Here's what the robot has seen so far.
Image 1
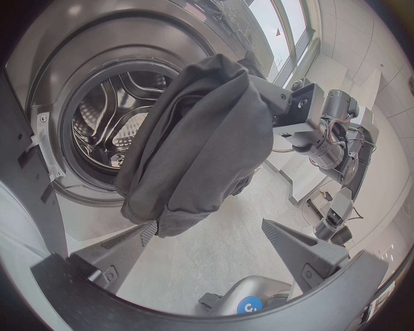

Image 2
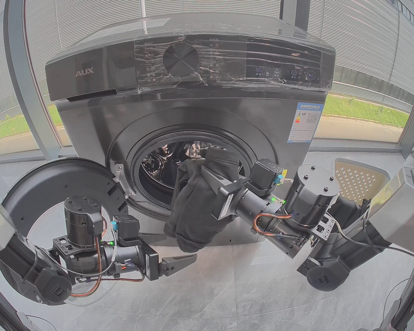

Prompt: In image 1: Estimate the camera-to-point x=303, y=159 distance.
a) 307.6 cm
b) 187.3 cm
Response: b

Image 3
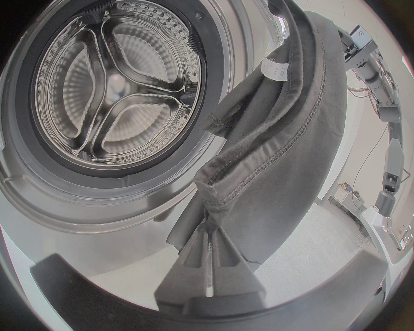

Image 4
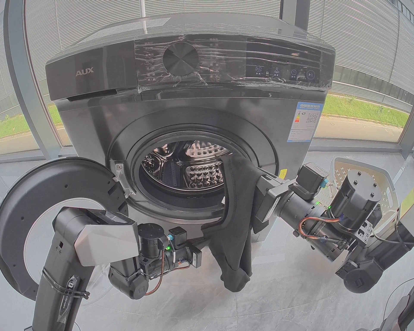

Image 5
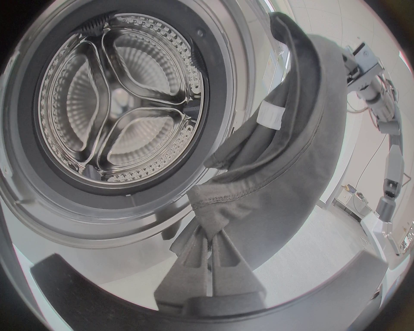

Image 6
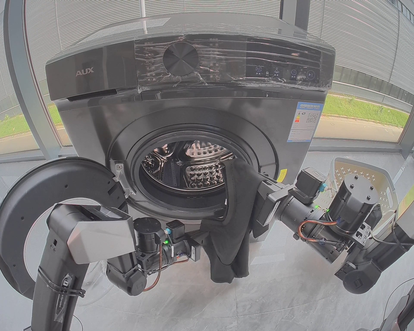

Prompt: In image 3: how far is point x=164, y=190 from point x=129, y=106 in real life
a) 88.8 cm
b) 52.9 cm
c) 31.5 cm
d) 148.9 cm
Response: c

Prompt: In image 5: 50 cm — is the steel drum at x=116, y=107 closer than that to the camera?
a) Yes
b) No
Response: a

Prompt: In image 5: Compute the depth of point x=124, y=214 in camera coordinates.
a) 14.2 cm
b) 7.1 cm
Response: a

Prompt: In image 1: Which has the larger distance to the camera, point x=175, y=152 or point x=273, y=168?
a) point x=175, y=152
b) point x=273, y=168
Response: b

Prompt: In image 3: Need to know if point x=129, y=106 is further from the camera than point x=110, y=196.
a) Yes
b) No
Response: a

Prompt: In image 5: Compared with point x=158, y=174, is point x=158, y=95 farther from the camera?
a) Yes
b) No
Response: a

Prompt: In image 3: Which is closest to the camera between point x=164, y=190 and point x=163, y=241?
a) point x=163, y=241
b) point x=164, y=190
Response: b

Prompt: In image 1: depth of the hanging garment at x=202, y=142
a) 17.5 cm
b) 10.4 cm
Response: b

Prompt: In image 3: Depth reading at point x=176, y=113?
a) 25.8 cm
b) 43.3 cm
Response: b

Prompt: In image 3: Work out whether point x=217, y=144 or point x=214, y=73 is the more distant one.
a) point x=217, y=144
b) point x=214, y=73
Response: a

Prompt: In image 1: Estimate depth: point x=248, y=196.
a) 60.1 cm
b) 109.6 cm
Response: b

